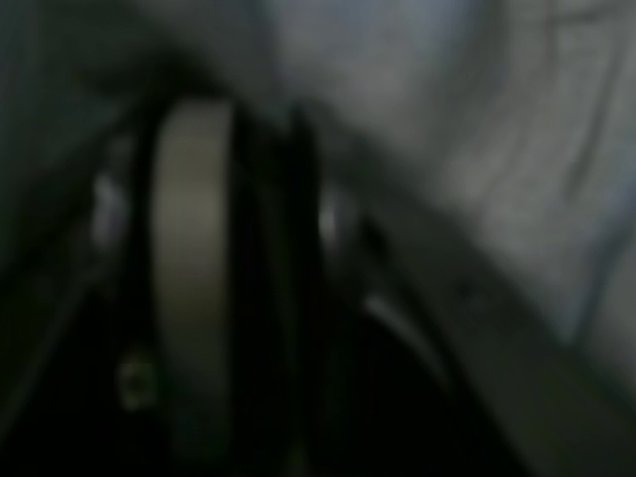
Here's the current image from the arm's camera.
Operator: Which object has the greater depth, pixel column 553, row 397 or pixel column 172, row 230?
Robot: pixel column 172, row 230
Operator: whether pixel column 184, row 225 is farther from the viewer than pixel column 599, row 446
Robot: yep
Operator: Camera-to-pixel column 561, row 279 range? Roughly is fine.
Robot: 107 mm
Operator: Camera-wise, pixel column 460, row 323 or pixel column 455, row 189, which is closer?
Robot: pixel column 460, row 323
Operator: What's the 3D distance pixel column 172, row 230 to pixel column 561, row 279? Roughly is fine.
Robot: 47 mm
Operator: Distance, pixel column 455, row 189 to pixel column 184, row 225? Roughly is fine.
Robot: 35 mm
